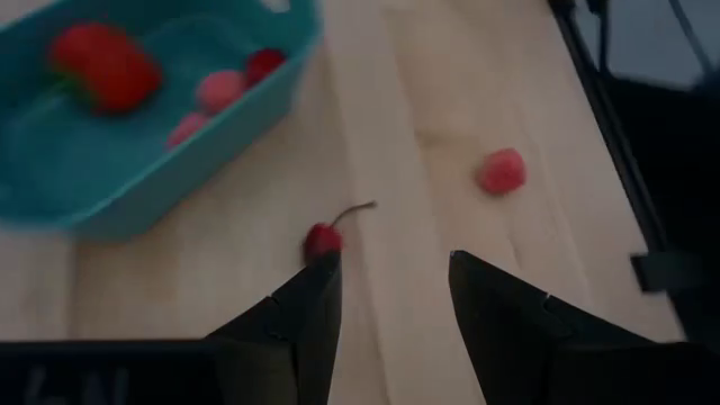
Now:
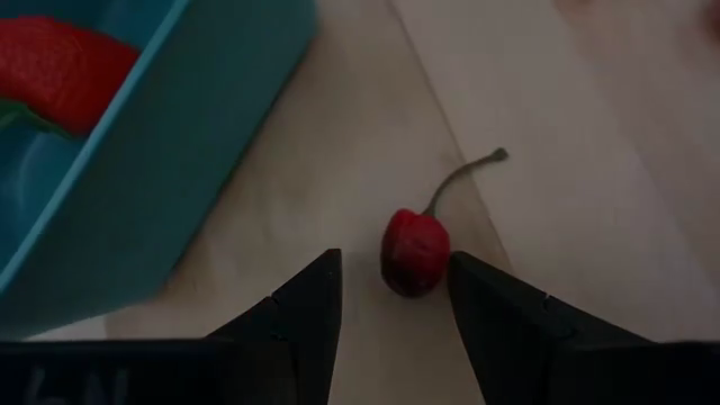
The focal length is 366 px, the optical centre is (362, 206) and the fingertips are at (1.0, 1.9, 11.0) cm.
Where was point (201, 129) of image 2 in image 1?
[219, 153]
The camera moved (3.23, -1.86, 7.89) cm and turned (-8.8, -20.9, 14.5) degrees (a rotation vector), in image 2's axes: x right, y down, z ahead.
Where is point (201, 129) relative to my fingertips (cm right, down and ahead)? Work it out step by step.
Match in image 1: (219, 153)
Lens distortion: small
Without the rotation = (219, 153) rotated by (8.8, 20.9, -14.5) degrees = (341, 120)
Shift in x = 341 - 201 = 140 px
Pixels from centre = 341 - 362 = -21 px
Depth = (focal length * move right - pixels from centre * move ahead) / shift = (366 * 3.23 - (-21) * 7.89) / 140 = (1182.18 - (-165.69)) / 140 = 1347.87 / 140 = 9.6 cm
Right of the camera = (x - centre x) * depth / focal length = (201 - 362) * 9.6 / 366 = -4.2 cm
Down from the camera = (y - centre y) * depth / focal length = (129 - 206) * 9.6 / 366 = -2.0 cm
Offset = (right, down, depth) - fingertips = (-4.2, -2.0, 9.6) - (1.0, 1.9, 11.0) = (-5.2, -3.9, -1.4) cm
Between the fingers? no
